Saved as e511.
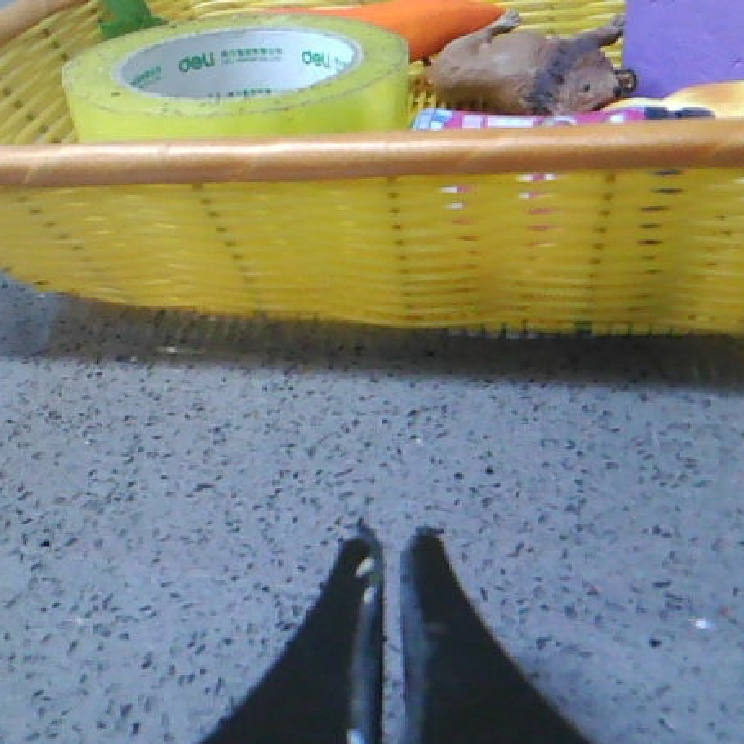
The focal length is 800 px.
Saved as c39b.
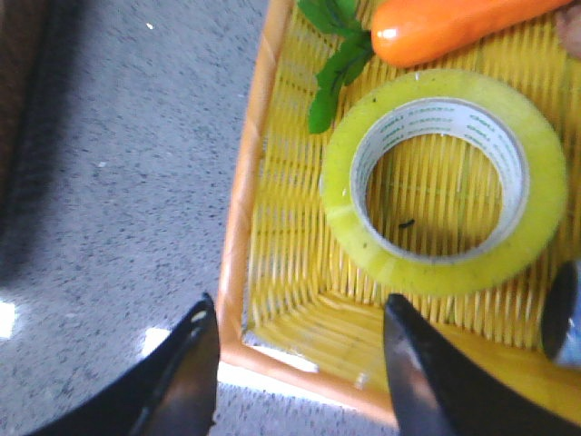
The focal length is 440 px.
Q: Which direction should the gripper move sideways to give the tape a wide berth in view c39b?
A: left
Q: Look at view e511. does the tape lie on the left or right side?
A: left
